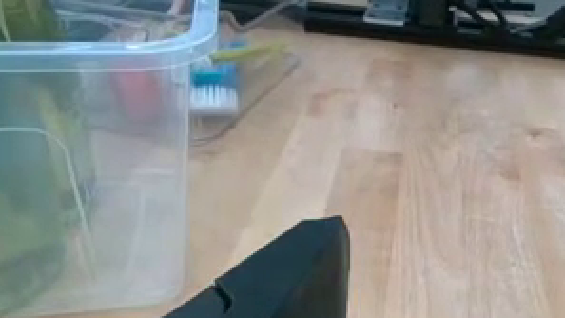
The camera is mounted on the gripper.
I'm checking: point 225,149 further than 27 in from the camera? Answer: Nope.
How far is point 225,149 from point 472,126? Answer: 8.4 in.
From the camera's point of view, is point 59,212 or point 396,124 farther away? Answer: Point 396,124.
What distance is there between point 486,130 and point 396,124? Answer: 3.1 in.
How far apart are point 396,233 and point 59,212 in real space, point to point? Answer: 7.7 in.
